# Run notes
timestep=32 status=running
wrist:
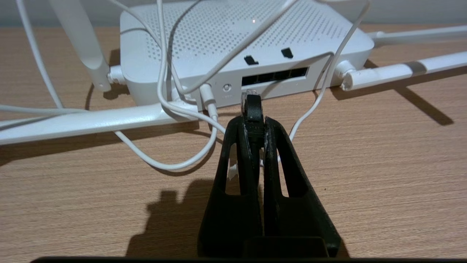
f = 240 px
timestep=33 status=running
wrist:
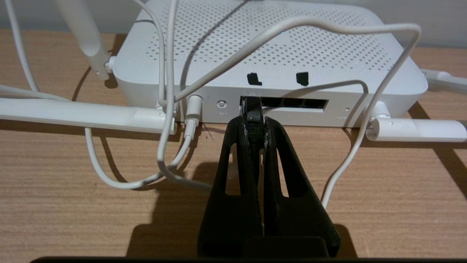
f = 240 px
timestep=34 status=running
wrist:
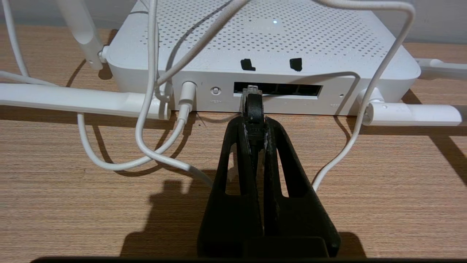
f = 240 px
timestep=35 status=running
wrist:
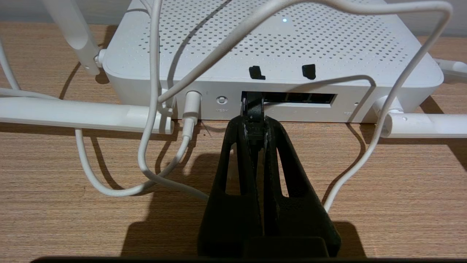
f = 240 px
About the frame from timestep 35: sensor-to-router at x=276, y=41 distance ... 16.4 centimeters.
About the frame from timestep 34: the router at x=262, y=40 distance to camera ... 17.7 centimeters.
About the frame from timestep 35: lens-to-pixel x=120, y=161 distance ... 14.9 centimeters.
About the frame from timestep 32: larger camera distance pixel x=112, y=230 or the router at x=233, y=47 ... The router at x=233, y=47.
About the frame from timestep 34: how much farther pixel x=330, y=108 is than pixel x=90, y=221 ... 5.4 centimeters.
